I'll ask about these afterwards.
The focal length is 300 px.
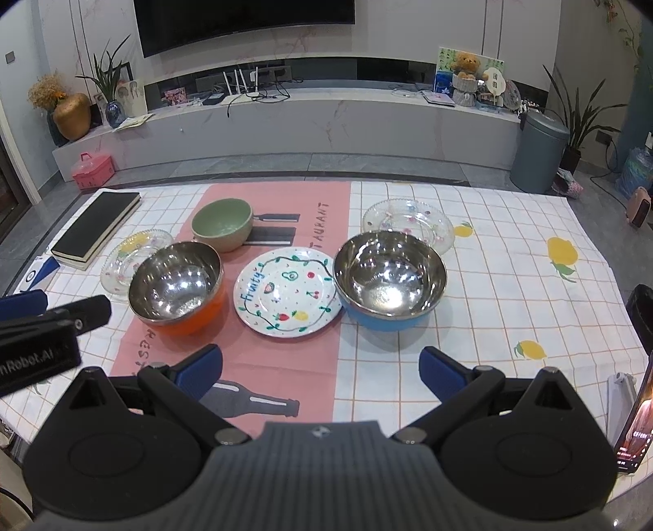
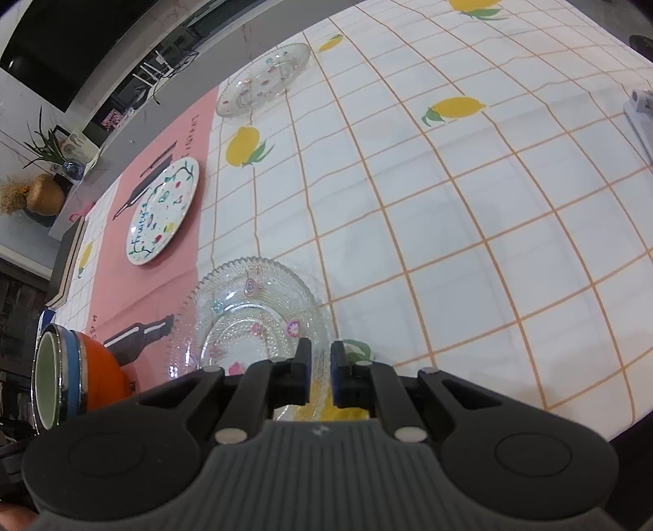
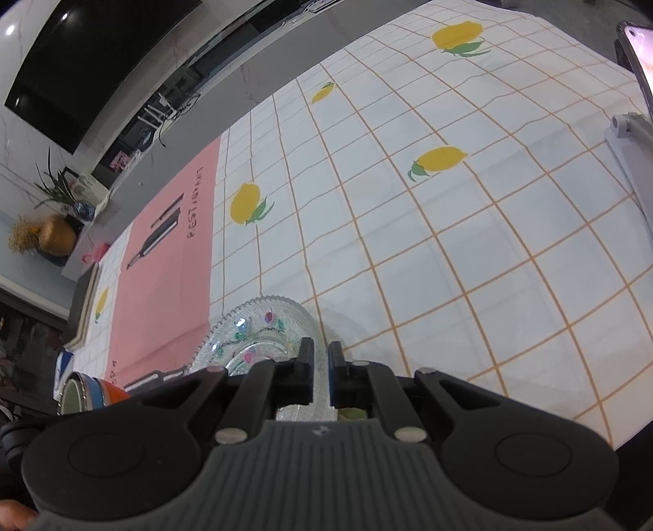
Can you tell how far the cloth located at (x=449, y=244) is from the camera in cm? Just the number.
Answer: 18.8
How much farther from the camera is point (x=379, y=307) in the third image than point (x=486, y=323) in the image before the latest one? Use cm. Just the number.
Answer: 6.1
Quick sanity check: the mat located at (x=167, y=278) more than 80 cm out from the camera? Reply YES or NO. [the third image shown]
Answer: NO
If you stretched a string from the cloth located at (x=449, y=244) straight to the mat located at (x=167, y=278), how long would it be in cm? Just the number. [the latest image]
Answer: 34.7
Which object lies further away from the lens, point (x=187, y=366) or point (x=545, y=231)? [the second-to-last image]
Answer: point (x=187, y=366)
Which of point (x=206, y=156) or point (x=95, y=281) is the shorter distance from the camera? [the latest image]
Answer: point (x=206, y=156)
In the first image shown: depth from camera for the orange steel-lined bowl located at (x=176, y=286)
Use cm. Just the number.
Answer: 36.3
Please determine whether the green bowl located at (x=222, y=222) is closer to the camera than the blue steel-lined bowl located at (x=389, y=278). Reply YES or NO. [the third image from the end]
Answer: NO
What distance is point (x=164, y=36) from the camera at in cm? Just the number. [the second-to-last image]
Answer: 107.8
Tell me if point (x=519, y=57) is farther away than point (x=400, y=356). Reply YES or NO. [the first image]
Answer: YES
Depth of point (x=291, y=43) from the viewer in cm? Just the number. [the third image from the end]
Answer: 126.8
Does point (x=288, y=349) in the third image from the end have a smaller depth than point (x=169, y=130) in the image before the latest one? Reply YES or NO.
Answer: YES
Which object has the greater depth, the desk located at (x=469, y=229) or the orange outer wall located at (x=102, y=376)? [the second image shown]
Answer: orange outer wall
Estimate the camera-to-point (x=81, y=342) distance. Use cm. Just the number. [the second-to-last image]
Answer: 21.6
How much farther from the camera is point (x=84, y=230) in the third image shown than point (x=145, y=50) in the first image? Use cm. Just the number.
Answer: 55.6
